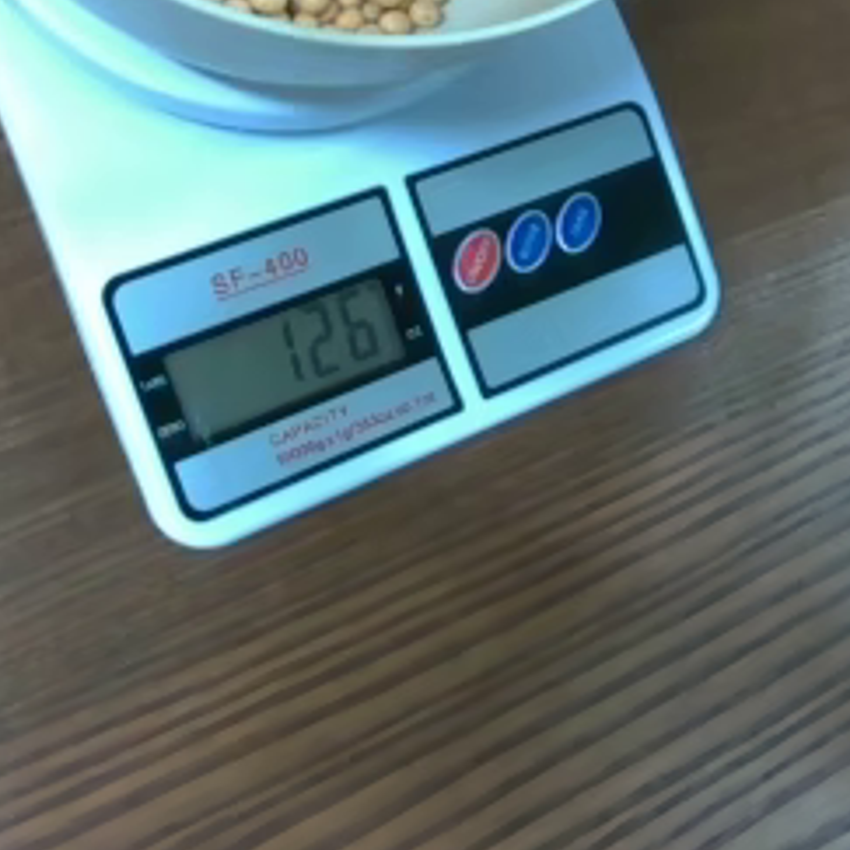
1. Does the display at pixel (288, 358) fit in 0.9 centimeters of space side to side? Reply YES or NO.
NO
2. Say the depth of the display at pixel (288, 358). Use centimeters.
25.4
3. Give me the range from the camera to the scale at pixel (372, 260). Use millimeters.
263
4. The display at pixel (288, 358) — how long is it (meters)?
0.051
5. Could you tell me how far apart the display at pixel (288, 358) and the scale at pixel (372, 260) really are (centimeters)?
3.0
